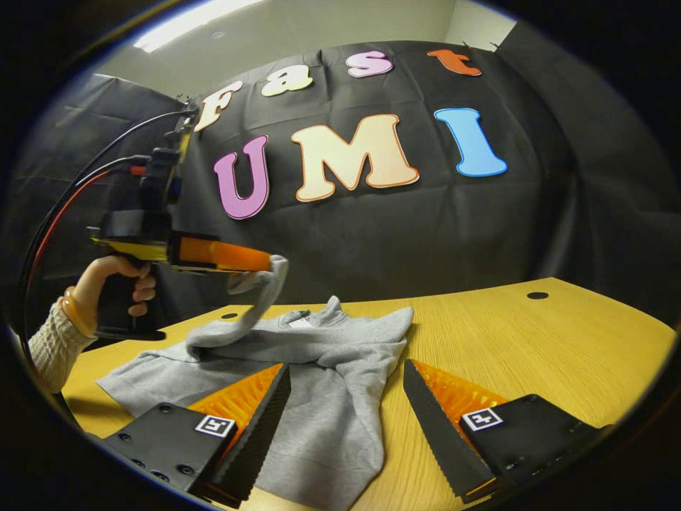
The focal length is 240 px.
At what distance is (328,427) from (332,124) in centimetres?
82.3

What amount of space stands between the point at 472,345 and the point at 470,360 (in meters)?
0.04

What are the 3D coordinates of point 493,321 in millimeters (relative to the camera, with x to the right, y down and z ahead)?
(274, 133, 336)

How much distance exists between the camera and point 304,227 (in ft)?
2.32

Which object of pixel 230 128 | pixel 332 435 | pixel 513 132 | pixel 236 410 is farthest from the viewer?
pixel 230 128

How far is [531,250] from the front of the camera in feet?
1.66

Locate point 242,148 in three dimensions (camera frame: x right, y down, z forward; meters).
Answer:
(-0.379, -0.467, 0.748)

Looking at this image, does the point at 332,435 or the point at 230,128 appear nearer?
the point at 332,435

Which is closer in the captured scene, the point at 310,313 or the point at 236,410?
the point at 236,410

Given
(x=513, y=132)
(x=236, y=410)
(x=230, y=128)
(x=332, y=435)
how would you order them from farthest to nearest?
(x=230, y=128)
(x=513, y=132)
(x=332, y=435)
(x=236, y=410)

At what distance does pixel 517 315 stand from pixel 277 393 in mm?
428

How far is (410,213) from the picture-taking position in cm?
60.9

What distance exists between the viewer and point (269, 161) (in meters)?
0.72

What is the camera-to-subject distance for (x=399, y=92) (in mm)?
578

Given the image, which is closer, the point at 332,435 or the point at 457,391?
the point at 457,391

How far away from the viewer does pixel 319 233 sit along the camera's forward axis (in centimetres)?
69.3

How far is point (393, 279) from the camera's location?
641mm

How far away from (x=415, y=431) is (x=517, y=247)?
61.8 cm

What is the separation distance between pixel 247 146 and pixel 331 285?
25.83 inches

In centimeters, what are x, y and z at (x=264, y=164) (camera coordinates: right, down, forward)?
(-26.3, -35.8, 72.0)

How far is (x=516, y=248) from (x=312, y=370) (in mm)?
627

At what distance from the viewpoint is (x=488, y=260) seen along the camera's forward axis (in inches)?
21.85

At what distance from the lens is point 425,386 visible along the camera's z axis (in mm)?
101
